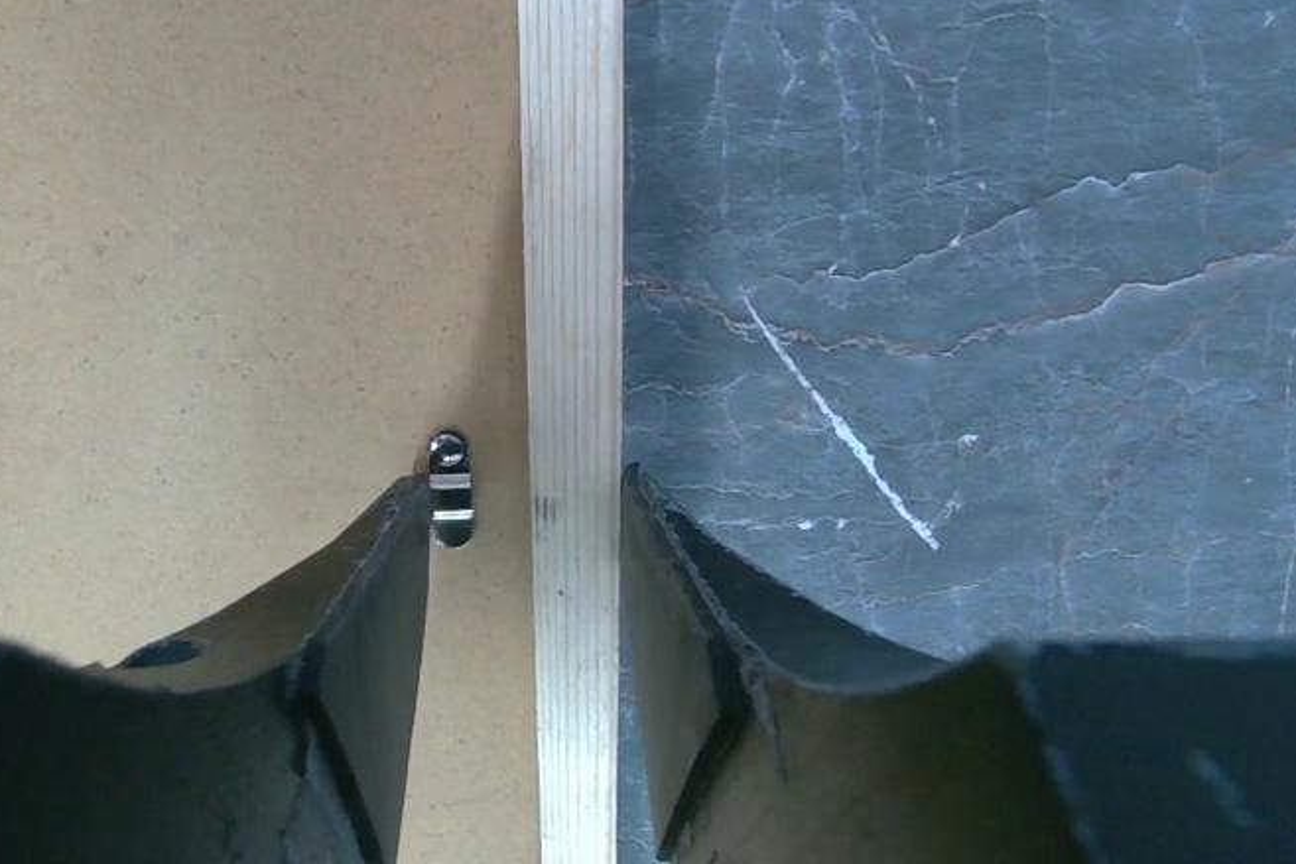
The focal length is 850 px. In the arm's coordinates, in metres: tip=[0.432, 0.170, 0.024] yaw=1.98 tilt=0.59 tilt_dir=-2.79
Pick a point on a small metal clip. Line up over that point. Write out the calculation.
Small metal clip: pixel (448, 449)
Spot straight below the gripper: (524, 490)
Offset right in the picture ≈ -0.013 m
Offset up in the picture ≈ 0.007 m
Picture right, in the arm's axes = (cos(yaw), sin(yaw)) = (cos(1.98), sin(1.98)) = (-0.398, 0.917)
Picture up, in the arm's axes = (-sin(yaw), cos(yaw)) = (-0.917, -0.398)
Move = offset right × picture right + offset up × picture up = -0.013 × (-0.398, 0.917) + 0.007 × (-0.917, -0.398) = (-0.001, -0.015) m
Goal = tip + move = (0.432, 0.170) + (-0.001, -0.015) = (0.431, 0.155) m
Length of the move = √((-0.001)² + (-0.015)²) = 0.015 m
Lined up already (within 0.02 m)? 0.015 < 0.02, so yes
